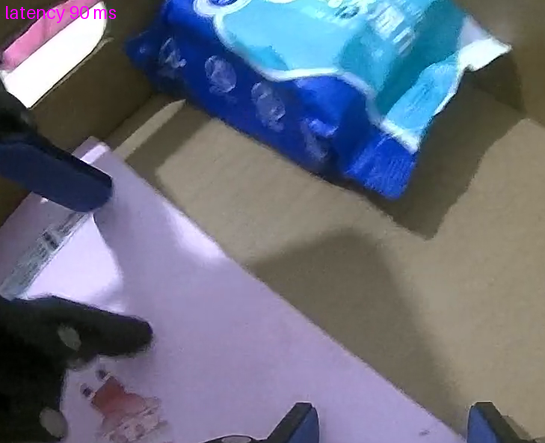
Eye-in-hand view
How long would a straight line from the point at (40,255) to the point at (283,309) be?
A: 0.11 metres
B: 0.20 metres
A
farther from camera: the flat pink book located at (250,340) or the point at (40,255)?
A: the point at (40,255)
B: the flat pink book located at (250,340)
A
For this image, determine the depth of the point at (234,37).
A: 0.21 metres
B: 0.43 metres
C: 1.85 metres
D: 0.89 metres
A
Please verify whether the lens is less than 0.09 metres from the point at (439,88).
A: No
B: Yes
A
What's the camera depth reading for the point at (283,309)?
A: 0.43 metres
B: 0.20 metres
B
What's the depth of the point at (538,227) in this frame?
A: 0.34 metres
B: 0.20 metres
B
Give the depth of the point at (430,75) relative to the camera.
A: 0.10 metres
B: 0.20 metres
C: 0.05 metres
B
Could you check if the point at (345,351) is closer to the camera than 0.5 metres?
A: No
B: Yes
B
